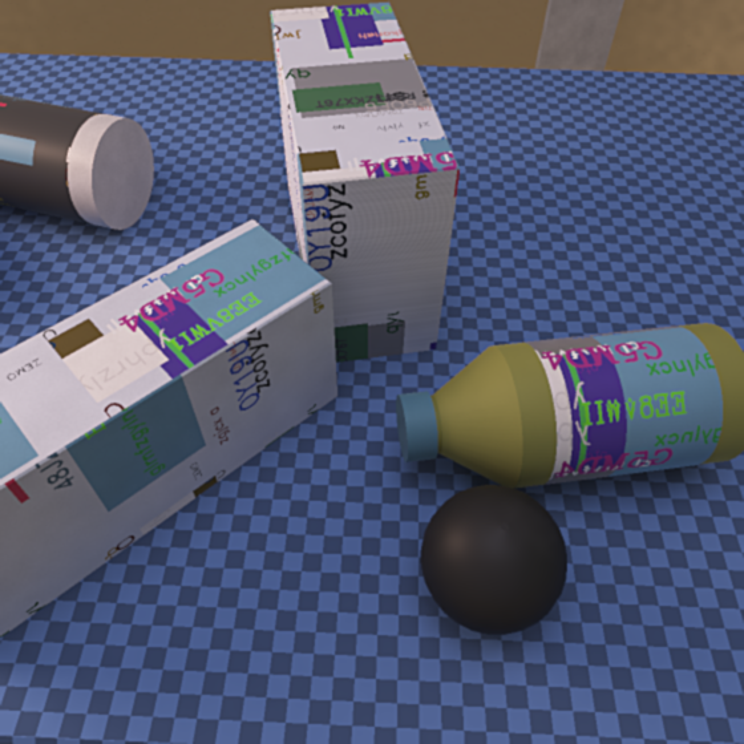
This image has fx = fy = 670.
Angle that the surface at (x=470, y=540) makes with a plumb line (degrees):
64
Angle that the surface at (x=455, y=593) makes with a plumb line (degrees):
25
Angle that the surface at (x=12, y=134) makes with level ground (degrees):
32
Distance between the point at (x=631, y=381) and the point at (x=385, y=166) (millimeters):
134
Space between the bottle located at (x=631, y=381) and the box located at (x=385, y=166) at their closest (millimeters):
37
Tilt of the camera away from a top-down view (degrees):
38
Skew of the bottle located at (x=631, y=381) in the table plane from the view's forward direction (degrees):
81
